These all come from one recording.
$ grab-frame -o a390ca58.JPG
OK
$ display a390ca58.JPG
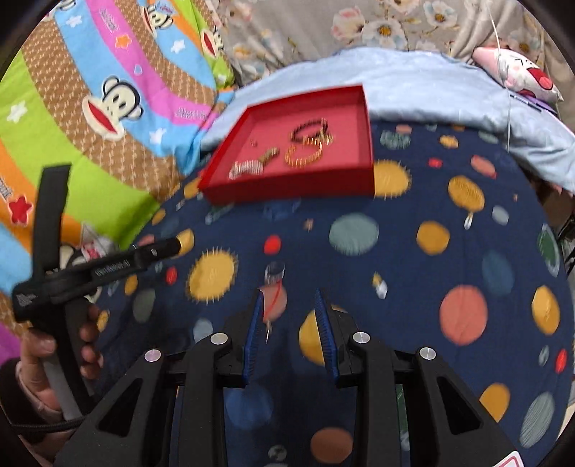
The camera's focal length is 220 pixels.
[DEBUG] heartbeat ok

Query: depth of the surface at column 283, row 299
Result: 196 millimeters
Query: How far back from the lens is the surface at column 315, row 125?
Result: 358 millimeters
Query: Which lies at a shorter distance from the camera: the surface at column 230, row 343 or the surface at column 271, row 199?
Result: The surface at column 230, row 343
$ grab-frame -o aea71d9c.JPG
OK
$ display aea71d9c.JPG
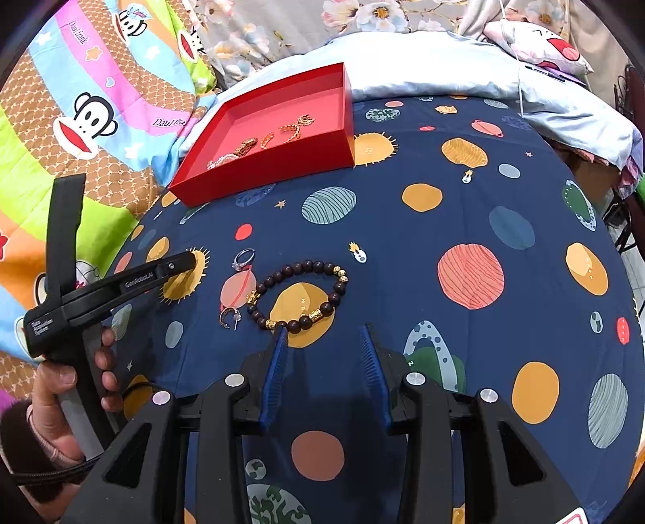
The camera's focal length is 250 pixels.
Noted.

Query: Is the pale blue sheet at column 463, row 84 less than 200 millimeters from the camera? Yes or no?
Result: No
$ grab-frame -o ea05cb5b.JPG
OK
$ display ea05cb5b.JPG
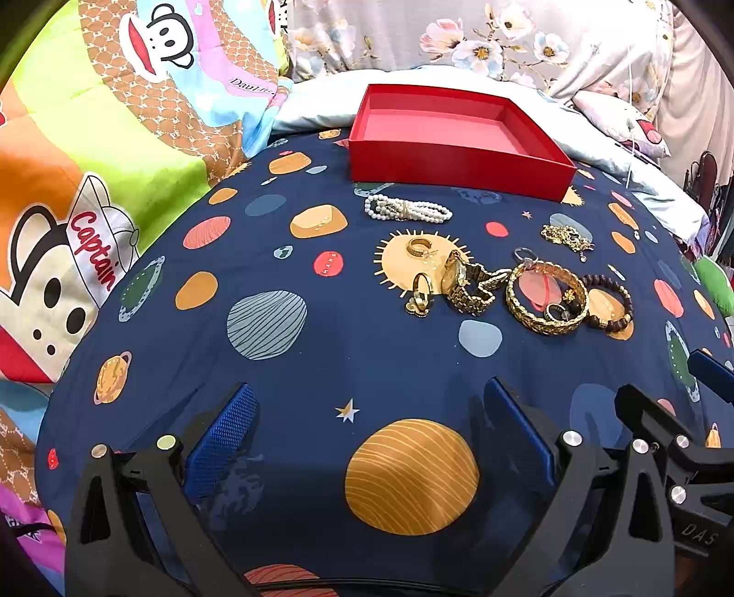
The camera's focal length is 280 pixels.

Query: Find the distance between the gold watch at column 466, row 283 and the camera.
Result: 165 millimeters
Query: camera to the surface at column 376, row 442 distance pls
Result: 107 millimeters
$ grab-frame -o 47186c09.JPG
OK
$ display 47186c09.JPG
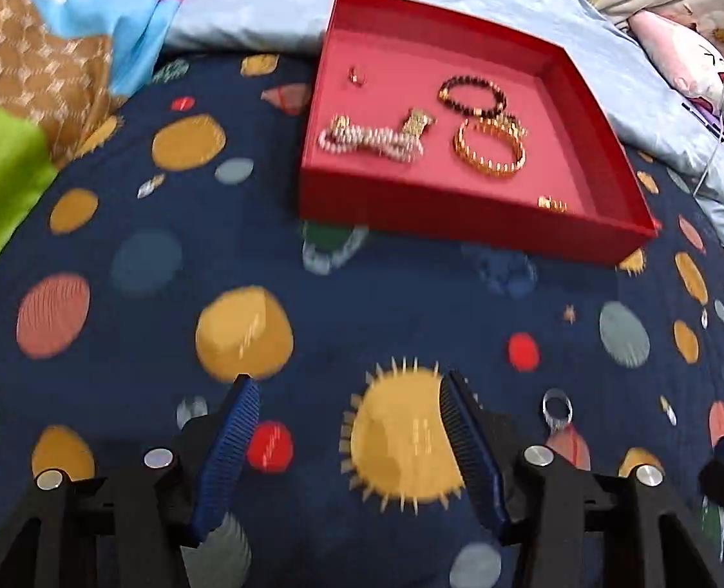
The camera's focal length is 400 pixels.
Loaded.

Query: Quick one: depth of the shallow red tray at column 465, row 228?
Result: 222 millimeters
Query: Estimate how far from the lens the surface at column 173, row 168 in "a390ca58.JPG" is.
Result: 454 millimeters
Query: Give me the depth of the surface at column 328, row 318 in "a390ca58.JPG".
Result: 91 millimeters
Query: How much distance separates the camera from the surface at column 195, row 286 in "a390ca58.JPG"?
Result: 237 millimeters
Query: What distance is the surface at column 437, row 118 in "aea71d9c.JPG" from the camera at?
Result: 266 millimeters
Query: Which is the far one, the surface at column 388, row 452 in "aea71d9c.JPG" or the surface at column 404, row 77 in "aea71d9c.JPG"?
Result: The surface at column 404, row 77 in "aea71d9c.JPG"
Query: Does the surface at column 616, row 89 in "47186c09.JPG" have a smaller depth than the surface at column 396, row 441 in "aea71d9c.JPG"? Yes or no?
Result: No
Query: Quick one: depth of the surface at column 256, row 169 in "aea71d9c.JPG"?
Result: 247 millimeters
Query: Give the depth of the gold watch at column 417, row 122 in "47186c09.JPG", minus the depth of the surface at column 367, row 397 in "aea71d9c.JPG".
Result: 146 millimeters
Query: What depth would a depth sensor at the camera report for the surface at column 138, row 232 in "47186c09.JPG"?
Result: 200 millimeters
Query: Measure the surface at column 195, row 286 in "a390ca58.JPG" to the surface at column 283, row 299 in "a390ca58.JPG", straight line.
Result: 110 millimeters
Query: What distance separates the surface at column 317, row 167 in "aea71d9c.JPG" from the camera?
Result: 243 millimeters
